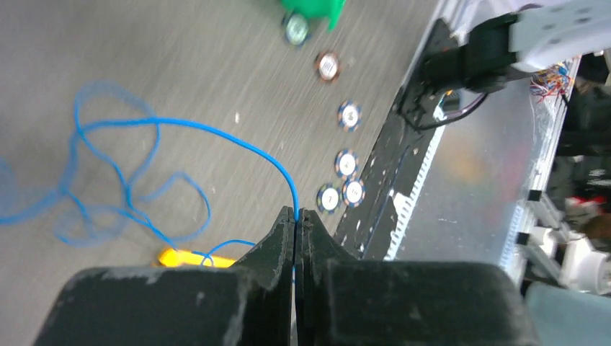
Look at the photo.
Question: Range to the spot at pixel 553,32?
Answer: 34.1 centimetres

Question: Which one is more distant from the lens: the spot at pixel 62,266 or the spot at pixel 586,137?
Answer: the spot at pixel 586,137

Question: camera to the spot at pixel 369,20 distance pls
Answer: 44.1 centimetres

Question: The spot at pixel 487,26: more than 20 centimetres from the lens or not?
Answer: yes

